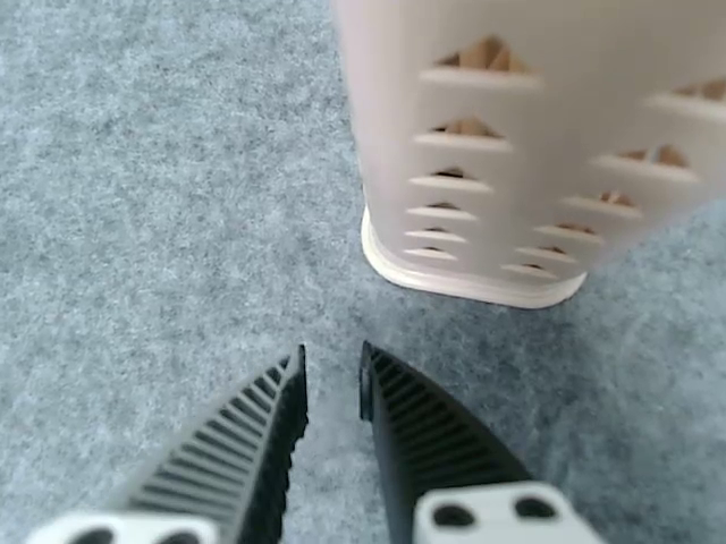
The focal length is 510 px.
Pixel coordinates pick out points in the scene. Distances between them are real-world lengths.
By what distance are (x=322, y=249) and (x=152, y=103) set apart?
72mm

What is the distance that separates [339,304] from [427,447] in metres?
0.069

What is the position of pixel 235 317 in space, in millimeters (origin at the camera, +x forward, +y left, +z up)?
(150, 34, -15)

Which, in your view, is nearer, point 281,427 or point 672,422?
point 281,427

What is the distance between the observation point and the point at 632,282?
5.81 inches

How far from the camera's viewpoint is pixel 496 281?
142mm

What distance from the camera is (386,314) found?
5.84 inches

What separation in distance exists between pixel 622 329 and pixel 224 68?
14.3cm

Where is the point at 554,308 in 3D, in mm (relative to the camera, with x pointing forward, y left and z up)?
(147, -58, -12)

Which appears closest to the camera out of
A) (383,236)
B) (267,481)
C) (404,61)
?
(404,61)

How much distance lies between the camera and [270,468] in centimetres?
8.7

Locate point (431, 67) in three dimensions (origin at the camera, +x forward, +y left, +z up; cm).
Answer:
(6.0, -0.9, 2.3)

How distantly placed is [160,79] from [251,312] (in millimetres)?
80

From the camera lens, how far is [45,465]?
0.469 feet

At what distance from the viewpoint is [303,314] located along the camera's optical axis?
149mm

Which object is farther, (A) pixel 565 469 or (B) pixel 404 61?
(A) pixel 565 469

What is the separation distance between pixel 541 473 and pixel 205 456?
0.096 metres

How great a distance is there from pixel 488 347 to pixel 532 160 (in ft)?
0.267

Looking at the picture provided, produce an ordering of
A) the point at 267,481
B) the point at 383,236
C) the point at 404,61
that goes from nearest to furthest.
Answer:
1. the point at 404,61
2. the point at 267,481
3. the point at 383,236

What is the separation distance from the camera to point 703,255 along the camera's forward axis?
0.148 m

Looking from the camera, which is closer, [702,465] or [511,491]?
[511,491]

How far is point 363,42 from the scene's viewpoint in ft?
0.203

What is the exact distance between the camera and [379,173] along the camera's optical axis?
0.093 meters
